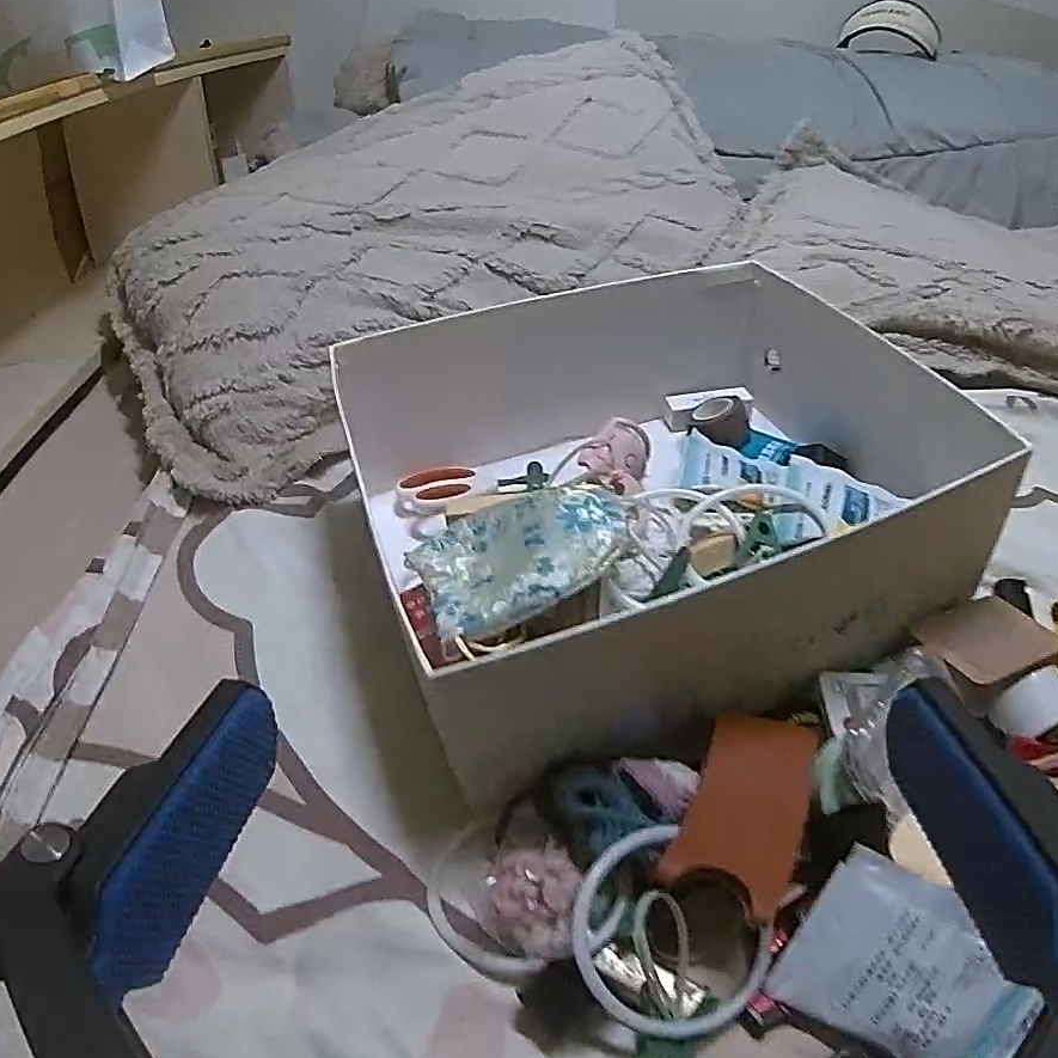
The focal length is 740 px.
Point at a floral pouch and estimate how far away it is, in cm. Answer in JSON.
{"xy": [524, 561], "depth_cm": 33.9}
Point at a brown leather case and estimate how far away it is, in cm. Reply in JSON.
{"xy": [745, 806], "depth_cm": 25.1}
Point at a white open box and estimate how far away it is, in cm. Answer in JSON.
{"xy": [703, 650], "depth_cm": 27.7}
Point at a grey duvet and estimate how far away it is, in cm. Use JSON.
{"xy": [918, 118], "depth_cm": 80.5}
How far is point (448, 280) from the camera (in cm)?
58.7
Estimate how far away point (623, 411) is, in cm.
53.1
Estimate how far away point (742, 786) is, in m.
0.260
